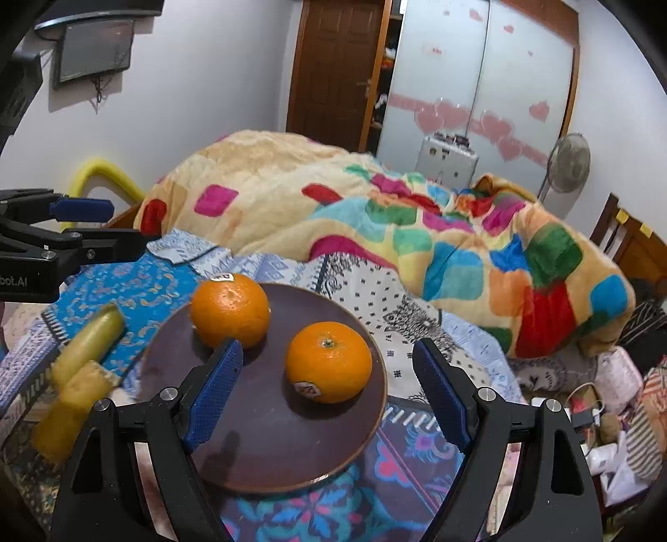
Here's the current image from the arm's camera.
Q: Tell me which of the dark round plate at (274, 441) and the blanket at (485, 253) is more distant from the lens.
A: The blanket.
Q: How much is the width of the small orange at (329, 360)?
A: 6.0 centimetres.
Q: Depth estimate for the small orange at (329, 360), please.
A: 16.1 centimetres.
